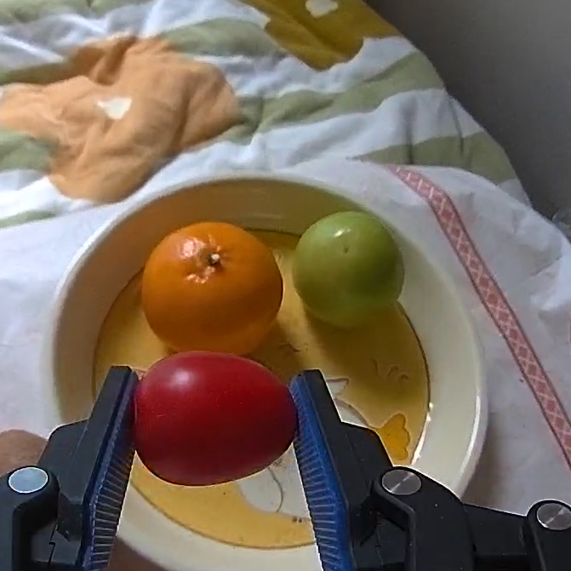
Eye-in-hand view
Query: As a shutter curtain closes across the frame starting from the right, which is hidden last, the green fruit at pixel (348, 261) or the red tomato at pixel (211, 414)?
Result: the red tomato
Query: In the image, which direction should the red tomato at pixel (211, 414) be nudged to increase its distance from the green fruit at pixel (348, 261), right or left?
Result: left
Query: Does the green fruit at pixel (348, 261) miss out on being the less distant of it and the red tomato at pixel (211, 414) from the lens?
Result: yes
